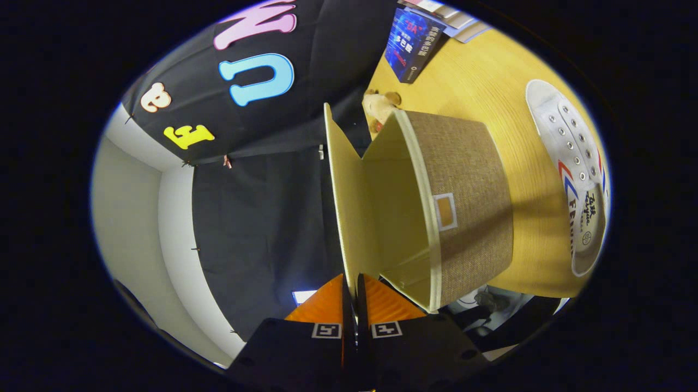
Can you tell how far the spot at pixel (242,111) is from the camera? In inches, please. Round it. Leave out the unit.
26
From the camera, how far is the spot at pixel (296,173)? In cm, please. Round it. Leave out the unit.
110
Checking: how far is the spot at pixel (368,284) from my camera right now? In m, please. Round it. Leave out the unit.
0.12
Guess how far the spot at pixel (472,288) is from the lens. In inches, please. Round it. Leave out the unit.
6
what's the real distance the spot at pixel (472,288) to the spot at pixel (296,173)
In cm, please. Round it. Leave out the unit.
112
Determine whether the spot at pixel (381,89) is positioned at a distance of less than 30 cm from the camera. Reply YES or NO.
NO
